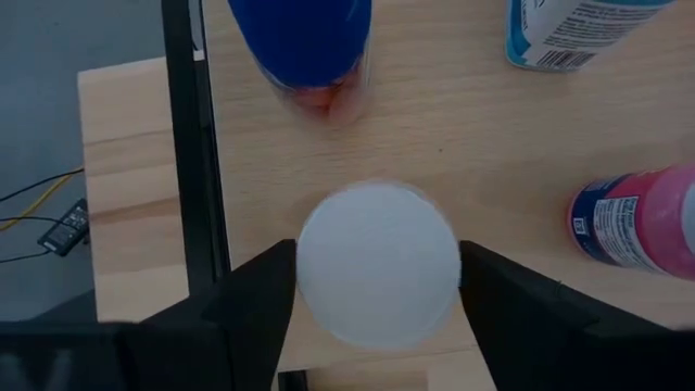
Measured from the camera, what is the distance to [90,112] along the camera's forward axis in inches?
13.11

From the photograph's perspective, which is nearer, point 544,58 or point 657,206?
point 657,206

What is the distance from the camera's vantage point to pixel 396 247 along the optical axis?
89 mm

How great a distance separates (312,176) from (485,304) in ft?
0.327

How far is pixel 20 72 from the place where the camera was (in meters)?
1.283

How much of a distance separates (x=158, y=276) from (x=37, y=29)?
1.537 m

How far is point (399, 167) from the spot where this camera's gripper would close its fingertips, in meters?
0.064

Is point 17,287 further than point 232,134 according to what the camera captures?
Yes

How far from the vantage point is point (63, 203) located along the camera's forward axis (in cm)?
117.2

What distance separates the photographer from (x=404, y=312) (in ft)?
0.288

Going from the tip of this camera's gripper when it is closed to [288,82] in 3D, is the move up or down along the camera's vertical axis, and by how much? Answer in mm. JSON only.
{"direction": "up", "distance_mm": 51}

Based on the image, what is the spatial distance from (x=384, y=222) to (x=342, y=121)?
72 mm

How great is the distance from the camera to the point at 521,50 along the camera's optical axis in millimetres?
148

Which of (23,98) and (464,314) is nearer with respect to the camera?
(464,314)

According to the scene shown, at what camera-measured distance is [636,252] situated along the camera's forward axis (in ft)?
0.395

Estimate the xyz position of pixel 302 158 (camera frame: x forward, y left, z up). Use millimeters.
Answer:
(166, 22, 19)

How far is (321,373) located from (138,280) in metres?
0.187

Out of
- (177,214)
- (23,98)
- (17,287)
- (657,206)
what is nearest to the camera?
(657,206)

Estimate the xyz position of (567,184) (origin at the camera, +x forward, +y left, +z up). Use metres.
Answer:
(0.156, -0.098, 0.007)

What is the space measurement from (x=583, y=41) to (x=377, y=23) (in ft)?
0.284

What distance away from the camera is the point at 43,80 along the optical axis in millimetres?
1271

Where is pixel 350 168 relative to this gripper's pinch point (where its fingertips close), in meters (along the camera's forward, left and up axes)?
(0.055, 0.010, 0.033)

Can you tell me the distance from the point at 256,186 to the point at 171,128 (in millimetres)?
208

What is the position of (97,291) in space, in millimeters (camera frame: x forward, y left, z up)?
(326, 237, -87)

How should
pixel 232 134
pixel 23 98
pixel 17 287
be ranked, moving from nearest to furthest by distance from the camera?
pixel 232 134 → pixel 17 287 → pixel 23 98

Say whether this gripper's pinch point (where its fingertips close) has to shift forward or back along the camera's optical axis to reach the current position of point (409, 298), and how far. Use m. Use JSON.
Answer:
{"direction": "back", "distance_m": 0.022}

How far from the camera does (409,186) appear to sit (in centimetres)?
16.2
